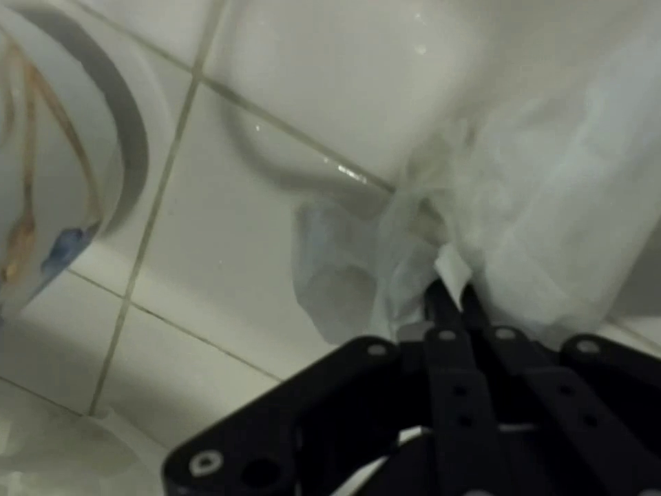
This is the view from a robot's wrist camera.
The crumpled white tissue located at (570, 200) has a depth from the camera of 133 mm.
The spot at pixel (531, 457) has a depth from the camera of 86 mm.
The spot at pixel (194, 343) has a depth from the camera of 229 mm.
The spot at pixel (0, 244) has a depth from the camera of 113 mm.
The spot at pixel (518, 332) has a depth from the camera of 126 mm.
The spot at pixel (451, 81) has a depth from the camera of 136 mm.
